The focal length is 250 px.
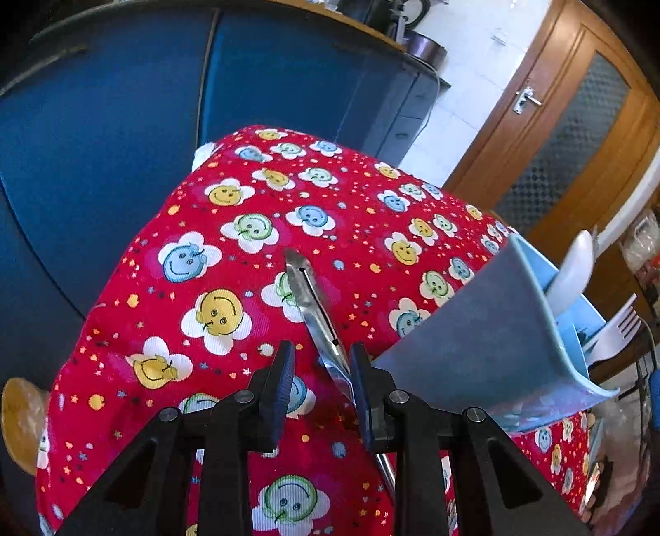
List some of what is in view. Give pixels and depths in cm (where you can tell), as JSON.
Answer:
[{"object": "blue utensil holder", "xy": [487, 338], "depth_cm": 7.5}, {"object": "red smiley tablecloth", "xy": [231, 256], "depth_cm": 15.9}, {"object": "metal peeler", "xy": [314, 305], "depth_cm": 15.4}, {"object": "white spoon", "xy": [573, 272]}]

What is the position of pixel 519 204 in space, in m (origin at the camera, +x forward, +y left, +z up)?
(1.017, -1.039, 0.417)

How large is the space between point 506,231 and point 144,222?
695 millimetres

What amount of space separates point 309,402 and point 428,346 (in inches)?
2.78

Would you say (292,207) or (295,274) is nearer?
(295,274)

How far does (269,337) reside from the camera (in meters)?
0.14

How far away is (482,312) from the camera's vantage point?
0.08 m

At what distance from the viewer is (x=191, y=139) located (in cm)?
37.5

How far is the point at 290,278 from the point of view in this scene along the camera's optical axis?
0.16 meters

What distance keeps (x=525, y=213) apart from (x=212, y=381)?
4.984 feet

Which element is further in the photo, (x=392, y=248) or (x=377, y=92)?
(x=377, y=92)

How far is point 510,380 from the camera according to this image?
62 mm

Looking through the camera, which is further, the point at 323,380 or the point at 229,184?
the point at 229,184

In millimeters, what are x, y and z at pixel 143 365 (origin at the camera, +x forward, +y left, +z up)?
(107, 98, -45)

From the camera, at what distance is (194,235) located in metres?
0.15

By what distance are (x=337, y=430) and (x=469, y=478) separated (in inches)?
3.43

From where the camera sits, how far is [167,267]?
136 mm

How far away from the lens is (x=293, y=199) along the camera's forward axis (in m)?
0.21
